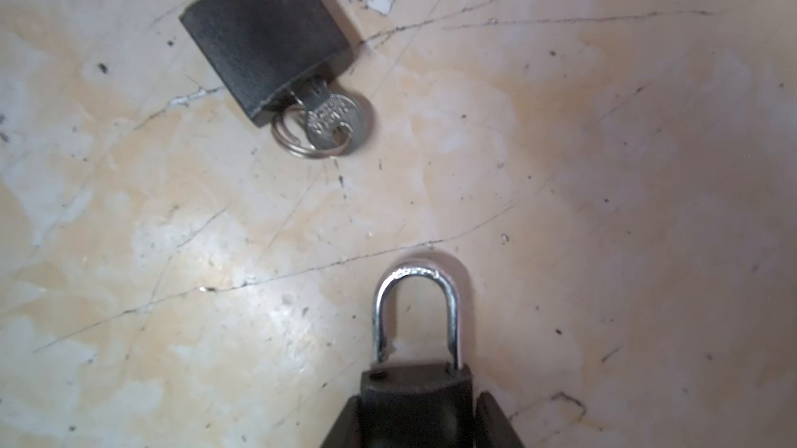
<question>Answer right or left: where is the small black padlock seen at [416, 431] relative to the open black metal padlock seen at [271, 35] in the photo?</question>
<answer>right</answer>
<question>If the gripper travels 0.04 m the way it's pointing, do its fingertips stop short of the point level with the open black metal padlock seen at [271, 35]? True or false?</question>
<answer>false</answer>
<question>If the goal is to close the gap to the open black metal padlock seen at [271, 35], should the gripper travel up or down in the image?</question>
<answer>up</answer>
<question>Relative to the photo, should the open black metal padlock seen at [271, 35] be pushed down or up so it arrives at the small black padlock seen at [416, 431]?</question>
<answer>down</answer>
